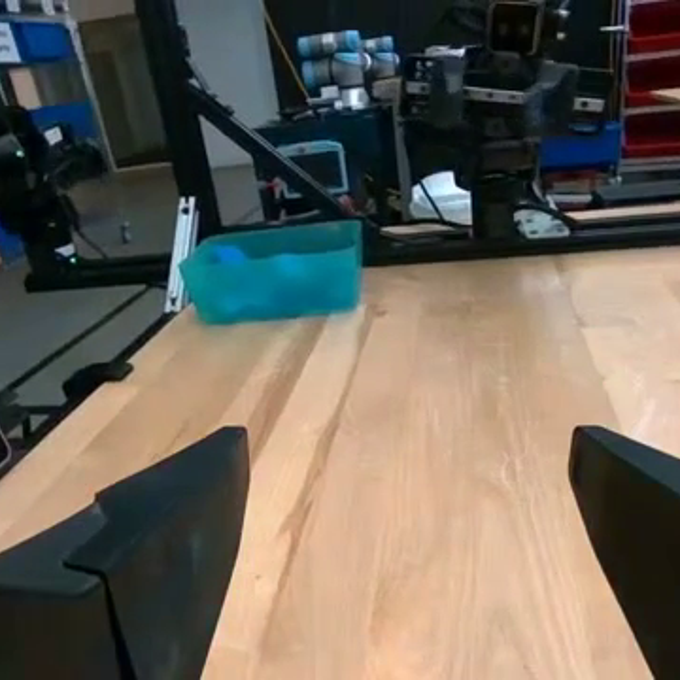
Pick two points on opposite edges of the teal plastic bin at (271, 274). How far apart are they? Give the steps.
Physical span ~ 17.9 cm
Edges: (185, 284), (360, 264)
Apparent span = sqrt((360 - 185)**2 + (284 - 264)**2) = 176 px
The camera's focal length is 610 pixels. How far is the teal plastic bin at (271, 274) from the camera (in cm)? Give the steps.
Distance = focal length * physical span / apparent span = 610 * 17.9 / 176 = 62.0 cm
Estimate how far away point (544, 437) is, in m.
0.390
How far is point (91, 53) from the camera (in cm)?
363.0
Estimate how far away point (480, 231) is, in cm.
73.5
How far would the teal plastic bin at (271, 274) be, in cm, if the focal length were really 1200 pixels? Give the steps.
Distance = focal length * physical span / apparent span = 1200 * 17.9 / 176 = 122.0 cm
